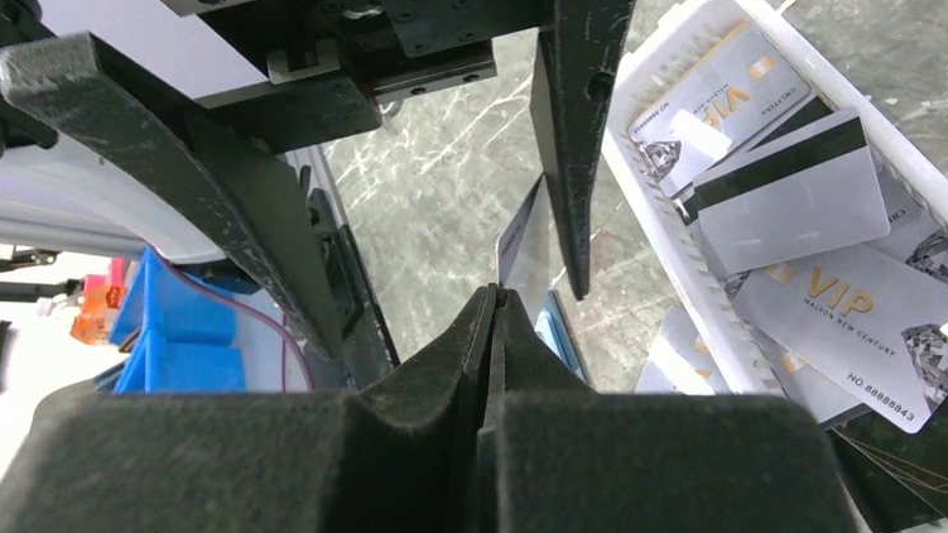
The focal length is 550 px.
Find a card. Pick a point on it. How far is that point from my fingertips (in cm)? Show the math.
Where the fingertips would meet: at (496, 300), depth ≈ 14.9 cm
Card: at (888, 331), depth ≈ 21.3 cm
Ahead = object depth − fingertip depth = 21.3 − 14.9 = 6.4 cm
Right of the fingertips ≈ 15.1 cm
Down from the fingertips ≈ 2.1 cm
Straight-line distance = √(ahead² + right² + down²) = √(6.4² + 15.1² + 2.1²) = 16.5 cm
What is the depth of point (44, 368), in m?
2.379
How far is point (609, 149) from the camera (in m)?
0.302
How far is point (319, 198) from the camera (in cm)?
64.1
